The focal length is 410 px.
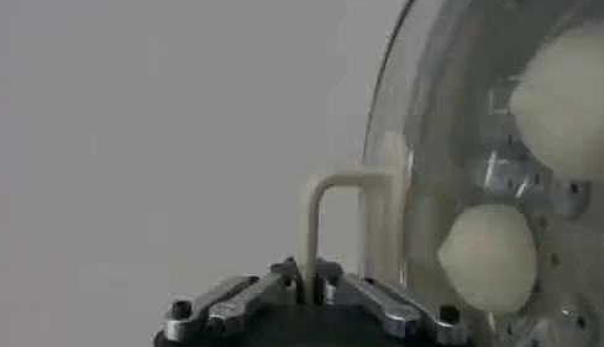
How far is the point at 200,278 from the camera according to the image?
0.514 meters

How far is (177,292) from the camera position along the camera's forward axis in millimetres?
512

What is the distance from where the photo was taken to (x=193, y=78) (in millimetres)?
489

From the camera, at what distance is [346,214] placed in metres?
0.523

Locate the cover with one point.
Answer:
(453,98)

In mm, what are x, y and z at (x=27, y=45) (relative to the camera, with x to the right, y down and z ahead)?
(-326, -153, 465)

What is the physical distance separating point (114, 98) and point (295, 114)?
0.222 m

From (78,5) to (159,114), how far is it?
0.519ft

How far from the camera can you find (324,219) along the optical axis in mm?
525

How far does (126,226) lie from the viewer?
1.640ft

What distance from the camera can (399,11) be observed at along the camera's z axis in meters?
0.496

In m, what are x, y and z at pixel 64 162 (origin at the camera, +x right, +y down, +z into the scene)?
(-0.292, -0.014, 0.486)

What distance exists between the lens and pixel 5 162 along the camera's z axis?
479mm

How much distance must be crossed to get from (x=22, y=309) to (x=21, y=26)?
347mm

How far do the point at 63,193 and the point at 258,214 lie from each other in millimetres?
243
